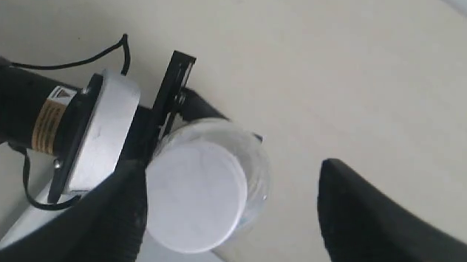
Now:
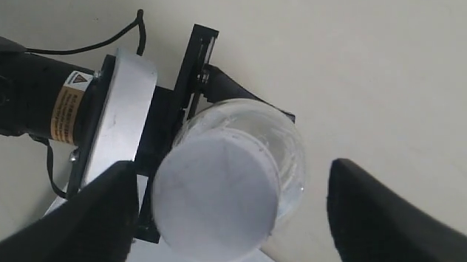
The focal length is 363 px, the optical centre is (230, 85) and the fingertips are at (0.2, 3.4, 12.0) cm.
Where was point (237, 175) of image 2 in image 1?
[213, 179]
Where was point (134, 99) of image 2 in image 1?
[118, 115]
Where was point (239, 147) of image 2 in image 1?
[215, 156]
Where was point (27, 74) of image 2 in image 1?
[13, 87]
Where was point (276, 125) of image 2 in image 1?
[245, 143]
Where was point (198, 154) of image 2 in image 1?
[180, 159]
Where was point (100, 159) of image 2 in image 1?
[84, 167]
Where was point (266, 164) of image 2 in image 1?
[237, 172]
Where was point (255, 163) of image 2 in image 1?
[228, 170]
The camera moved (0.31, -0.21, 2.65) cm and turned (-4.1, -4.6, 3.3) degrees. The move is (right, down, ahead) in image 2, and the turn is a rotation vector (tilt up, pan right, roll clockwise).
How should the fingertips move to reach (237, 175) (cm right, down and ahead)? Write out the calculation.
Match in image 1: (213, 179)
Lens distortion: small
With the camera's turn undone = (213, 179) rotated by (4.1, 4.6, -3.3) degrees = (247, 152)
Shift in y = 152 - 175 = -23 px
Pixels from centre = 152 - 85 = 67 px
Depth = (focal length * move down - pixels from centre * move ahead) / shift = (363 * (-0.21) - 67 * 2.65) / (-23) = (-76.23 - 177.55) / (-23) = -253.78 / (-23) = 11.0 cm
Right of the camera = (x - centre x) * depth / focal length = (237 - 230) * 11.0 / 363 = 0.2 cm
Down from the camera = (y - centre y) * depth / focal length = (175 - 85) * 11.0 / 363 = 2.7 cm
Offset = (right, down, depth) - fingertips = (0.2, 2.7, 11.0) - (0.2, 3.4, 12.0) = (0.0, -0.7, -1.0) cm
If I closed now, would that point be between the fingertips? yes
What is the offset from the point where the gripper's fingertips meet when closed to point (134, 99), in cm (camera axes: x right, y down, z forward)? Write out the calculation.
Match in image 1: (118, 115)
Lens distortion: small
With the camera's turn undone = (118, 115) rotated by (4.1, 4.6, -3.3) degrees = (151, 94)
Shift in x = 151 - 134 = 17 px
Pixels from centre = 151 - 230 = -79 px
Depth = (focal length * move right - pixels from centre * move ahead) / shift = (363 * 0.31 - (-79) * 2.65) / 17 = (112.53 - (-209.35)) / 17 = 321.88 / 17 = 18.9 cm
Right of the camera = (x - centre x) * depth / focal length = (134 - 230) * 18.9 / 363 = -5.0 cm
Down from the camera = (y - centre y) * depth / focal length = (99 - 85) * 18.9 / 363 = 0.7 cm
Offset = (right, down, depth) - fingertips = (-5.0, 0.7, 18.9) - (0.2, 3.4, 12.0) = (-5.2, -2.7, 6.9) cm
If I closed now, would that point be between the fingertips? no
